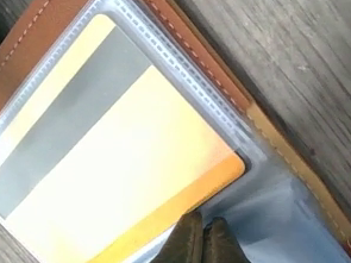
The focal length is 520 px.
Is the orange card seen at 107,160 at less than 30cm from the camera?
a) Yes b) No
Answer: a
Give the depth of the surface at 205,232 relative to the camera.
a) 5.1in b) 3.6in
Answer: a
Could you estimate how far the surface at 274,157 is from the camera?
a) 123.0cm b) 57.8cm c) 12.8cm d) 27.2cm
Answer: c
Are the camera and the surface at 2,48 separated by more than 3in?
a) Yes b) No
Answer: a
